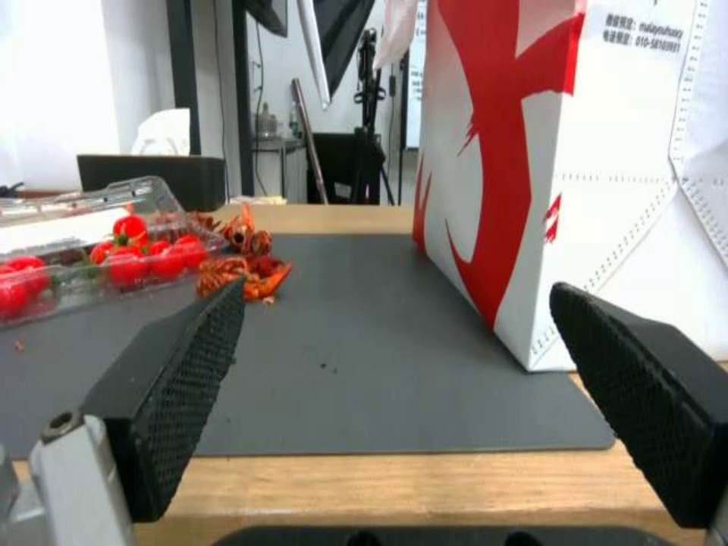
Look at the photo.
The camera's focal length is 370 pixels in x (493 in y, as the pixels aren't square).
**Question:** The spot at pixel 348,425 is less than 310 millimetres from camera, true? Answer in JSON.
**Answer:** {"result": true}

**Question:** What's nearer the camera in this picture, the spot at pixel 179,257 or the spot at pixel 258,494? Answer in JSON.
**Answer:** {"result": "spot at pixel 258,494"}

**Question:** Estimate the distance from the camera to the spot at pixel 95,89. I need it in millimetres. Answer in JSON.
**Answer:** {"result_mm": 706}

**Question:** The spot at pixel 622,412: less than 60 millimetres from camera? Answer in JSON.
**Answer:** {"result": false}

